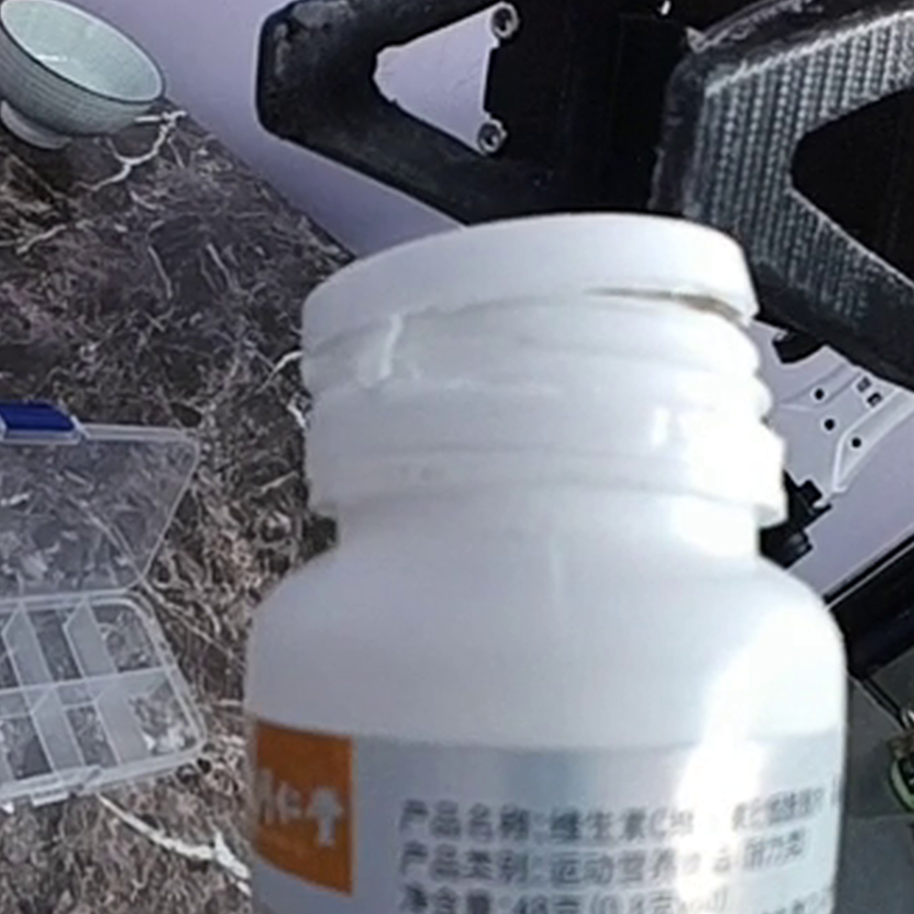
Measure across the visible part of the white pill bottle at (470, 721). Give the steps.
Physical size ≈ 4.3 cm
Edge pixels: (255, 721), (842, 721)
Size in the image = 842 - 255 = 587 px
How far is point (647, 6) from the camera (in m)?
0.153
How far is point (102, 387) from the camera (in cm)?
39.8
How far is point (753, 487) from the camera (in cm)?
7.0
